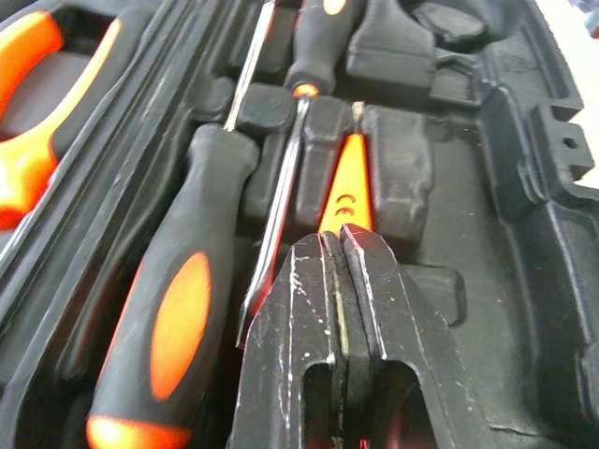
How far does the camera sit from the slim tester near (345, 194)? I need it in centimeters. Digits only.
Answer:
11.0
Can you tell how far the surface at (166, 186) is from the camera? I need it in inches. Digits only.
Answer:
4.1
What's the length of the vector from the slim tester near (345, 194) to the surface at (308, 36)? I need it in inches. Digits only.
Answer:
2.7
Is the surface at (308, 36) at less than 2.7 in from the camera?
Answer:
No
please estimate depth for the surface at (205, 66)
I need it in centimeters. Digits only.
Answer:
12.9
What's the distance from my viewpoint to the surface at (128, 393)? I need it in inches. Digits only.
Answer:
2.8
